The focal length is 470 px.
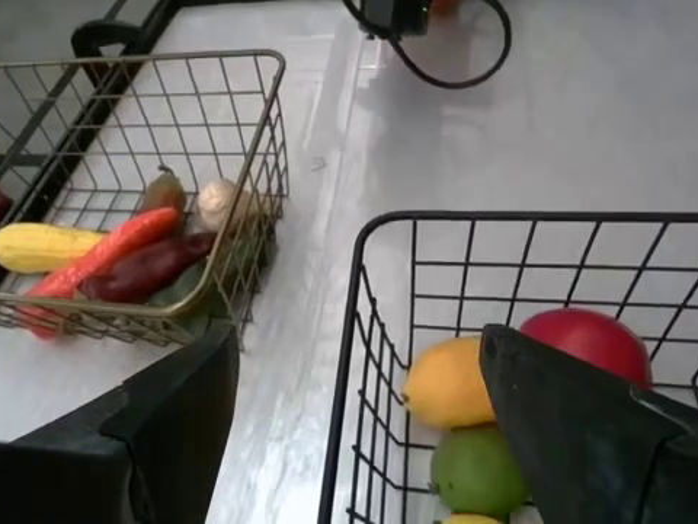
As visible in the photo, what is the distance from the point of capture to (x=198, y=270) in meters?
0.335

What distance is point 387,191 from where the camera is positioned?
421mm

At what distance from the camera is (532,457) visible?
0.087 metres

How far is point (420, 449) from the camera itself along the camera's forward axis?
29.2 centimetres

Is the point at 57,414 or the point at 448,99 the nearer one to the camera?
the point at 57,414

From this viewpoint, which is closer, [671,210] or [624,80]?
[671,210]

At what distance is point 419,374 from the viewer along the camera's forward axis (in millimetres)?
263

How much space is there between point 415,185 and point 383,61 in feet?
0.633

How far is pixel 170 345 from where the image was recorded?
352 mm

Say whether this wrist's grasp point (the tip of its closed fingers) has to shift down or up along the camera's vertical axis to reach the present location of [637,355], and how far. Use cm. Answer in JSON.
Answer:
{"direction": "down", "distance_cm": 2.6}

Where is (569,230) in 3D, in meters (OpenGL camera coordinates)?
(0.171, 0.024, -0.378)

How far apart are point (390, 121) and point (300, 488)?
1.124 feet

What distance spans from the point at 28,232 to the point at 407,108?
36.8 centimetres

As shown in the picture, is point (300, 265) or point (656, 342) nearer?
point (656, 342)

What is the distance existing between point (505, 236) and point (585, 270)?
0.201 feet

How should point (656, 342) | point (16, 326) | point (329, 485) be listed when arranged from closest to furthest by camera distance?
point (329, 485), point (656, 342), point (16, 326)

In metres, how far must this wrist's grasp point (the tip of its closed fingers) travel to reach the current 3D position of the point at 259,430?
0.230

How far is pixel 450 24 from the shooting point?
0.560 m

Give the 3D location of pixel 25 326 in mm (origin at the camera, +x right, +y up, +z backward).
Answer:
(-254, -51, -349)

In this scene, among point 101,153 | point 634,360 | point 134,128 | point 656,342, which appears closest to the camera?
point 634,360

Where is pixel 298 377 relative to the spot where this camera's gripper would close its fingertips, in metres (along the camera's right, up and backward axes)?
(-0.038, -0.061, -0.220)

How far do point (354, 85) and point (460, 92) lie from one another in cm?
11.2

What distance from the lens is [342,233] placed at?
1.309 ft

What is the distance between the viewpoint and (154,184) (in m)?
0.395

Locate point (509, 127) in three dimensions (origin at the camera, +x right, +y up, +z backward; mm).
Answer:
(149, 125, -451)

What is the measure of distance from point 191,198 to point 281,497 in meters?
0.279

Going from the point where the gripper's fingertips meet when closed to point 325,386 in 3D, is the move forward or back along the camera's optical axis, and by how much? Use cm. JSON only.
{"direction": "forward", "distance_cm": 21.5}
